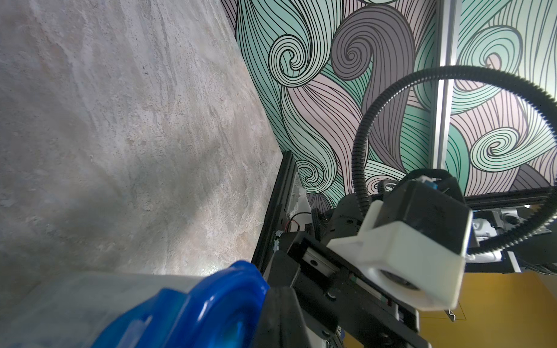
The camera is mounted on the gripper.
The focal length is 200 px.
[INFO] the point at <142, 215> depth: 0.188 m
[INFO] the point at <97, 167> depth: 0.163 m
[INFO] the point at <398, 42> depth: 0.467 m
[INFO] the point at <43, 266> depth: 0.127 m
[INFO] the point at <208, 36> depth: 0.335 m
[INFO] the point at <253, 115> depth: 0.446 m
